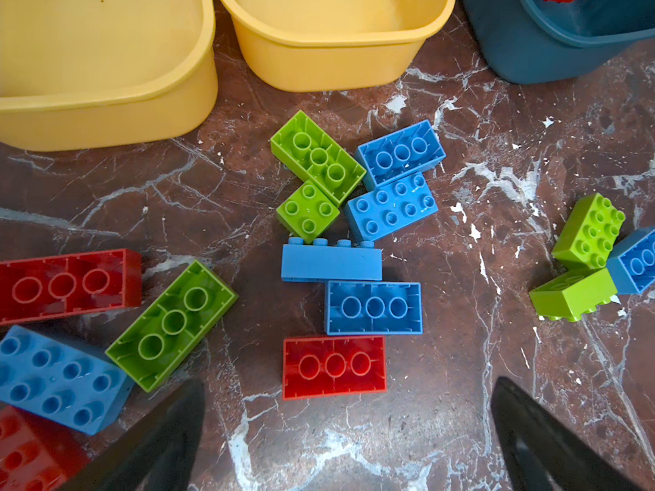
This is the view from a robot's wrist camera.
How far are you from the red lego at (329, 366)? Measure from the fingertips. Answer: Around 3.7 in to the red lego at (329, 366).
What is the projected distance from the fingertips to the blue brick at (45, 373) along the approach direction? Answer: 1.8 in ahead.
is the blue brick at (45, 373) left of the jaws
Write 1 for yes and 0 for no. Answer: 1
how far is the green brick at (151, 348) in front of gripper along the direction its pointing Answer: Around 2.4 in forward.
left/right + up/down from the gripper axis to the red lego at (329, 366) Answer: The alignment correction needed for the red lego at (329, 366) in the tool frame is 0.4 in left and 2.6 in down.
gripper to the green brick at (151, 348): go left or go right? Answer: Easy: left.
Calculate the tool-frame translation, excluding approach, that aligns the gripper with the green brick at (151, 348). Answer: Move the gripper 4.3 in left and 1.7 in down.
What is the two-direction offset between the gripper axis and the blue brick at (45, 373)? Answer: To line the gripper up with the blue brick at (45, 373) in its own frame, it should move 6.2 in left and 1.7 in down.
